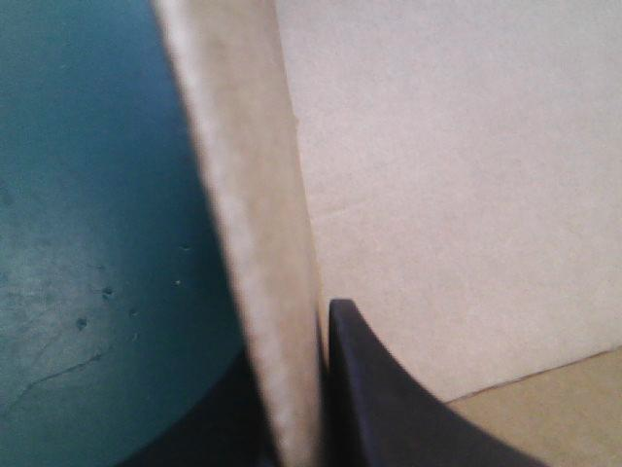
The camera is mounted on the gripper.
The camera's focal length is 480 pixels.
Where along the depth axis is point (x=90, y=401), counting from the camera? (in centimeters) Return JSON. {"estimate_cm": 17}
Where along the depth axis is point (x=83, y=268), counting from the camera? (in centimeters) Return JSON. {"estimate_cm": 16}
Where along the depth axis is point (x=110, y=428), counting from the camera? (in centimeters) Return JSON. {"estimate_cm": 17}
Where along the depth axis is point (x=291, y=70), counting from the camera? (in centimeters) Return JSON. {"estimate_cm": 16}
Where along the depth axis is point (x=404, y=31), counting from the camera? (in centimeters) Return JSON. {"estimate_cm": 17}
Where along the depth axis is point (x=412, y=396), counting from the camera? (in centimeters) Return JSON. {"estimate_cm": 7}
